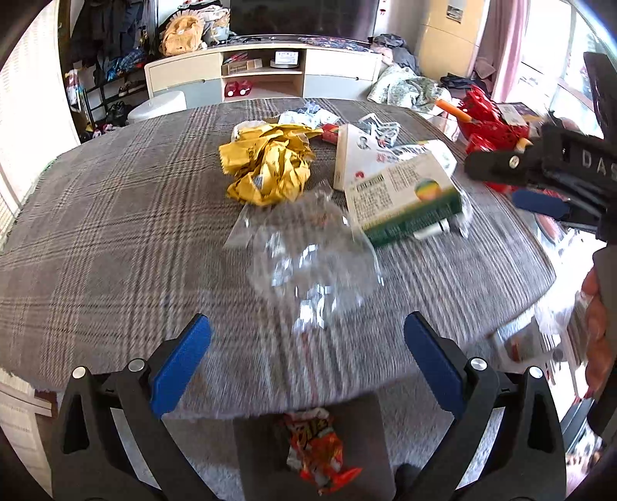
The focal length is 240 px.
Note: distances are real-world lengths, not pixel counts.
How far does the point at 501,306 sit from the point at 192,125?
525mm

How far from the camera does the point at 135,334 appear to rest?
0.457ft

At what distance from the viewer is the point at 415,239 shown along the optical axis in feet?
0.728

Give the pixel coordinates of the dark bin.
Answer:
[255, 455]

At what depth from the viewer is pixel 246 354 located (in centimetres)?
14.5

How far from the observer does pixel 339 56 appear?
42.01 inches

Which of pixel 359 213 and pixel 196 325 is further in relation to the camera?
pixel 359 213

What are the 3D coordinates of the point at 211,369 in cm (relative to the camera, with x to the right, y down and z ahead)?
(-6.6, 8.1, 13.6)

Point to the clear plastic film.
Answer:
(309, 266)

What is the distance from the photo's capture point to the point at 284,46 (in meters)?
1.004

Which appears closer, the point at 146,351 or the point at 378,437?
the point at 146,351

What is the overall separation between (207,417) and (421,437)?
561mm

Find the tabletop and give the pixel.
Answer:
(96, 231)

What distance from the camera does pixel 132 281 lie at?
6.52 inches

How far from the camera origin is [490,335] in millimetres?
162

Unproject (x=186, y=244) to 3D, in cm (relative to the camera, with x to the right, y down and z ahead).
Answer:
(-11.1, -0.3, 19.4)

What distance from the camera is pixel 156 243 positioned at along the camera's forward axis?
0.192 m

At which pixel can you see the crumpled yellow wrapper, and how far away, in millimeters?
[268, 166], 195 millimeters

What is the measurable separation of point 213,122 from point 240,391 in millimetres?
408

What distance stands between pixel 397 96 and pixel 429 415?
1.652 metres

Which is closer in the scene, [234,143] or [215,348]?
[215,348]
